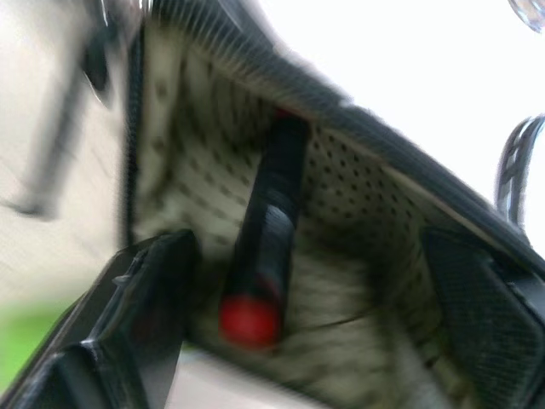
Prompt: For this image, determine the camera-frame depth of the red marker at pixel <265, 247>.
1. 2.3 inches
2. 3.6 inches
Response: 2

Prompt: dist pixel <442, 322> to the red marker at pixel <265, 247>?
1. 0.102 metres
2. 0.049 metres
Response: 2

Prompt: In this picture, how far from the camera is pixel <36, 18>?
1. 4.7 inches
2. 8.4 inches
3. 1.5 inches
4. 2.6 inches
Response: 1

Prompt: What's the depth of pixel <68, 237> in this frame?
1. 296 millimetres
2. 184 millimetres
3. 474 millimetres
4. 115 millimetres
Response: 4

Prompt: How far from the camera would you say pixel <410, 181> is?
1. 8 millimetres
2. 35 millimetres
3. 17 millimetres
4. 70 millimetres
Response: 4

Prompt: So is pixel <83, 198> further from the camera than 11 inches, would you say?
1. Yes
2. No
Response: 2

